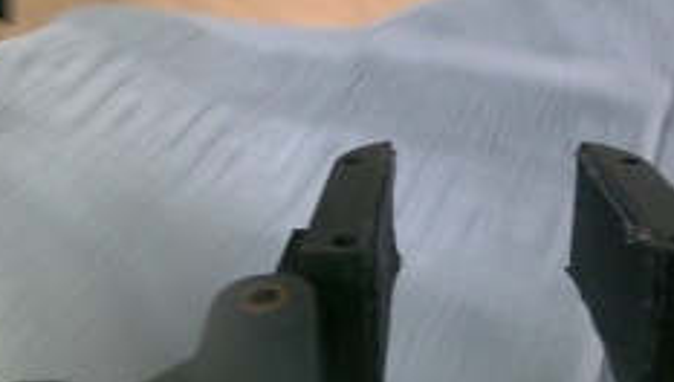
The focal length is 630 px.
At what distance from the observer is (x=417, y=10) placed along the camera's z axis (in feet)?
0.876

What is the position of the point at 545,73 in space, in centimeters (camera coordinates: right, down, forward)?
(7.8, -4.4, 22.4)

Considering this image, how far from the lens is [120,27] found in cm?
33.2

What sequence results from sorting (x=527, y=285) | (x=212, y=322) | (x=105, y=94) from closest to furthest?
(x=212, y=322)
(x=527, y=285)
(x=105, y=94)

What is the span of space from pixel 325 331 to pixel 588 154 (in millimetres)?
51

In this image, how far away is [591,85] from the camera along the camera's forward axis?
21.4 centimetres

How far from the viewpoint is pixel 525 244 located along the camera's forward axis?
7.23 inches

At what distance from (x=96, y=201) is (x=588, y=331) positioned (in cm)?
19.2

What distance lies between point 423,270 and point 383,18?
0.424 feet

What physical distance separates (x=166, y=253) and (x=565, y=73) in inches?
6.20

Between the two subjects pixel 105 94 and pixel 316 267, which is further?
pixel 105 94

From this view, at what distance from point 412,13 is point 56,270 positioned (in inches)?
6.76

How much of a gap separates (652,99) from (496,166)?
60 millimetres

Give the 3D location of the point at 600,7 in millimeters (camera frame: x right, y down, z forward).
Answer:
(105, -73, 235)

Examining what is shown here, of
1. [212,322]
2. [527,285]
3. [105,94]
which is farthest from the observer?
[105,94]

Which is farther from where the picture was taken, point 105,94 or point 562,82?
point 105,94

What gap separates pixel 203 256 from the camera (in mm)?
226

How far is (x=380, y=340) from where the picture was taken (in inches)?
3.12

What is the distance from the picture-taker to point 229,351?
6.4 cm

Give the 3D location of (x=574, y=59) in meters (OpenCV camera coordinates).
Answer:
(0.089, -0.049, 0.224)

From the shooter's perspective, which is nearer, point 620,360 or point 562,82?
point 620,360

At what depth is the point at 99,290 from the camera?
0.772 ft

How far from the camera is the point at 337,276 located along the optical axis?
7.5 centimetres
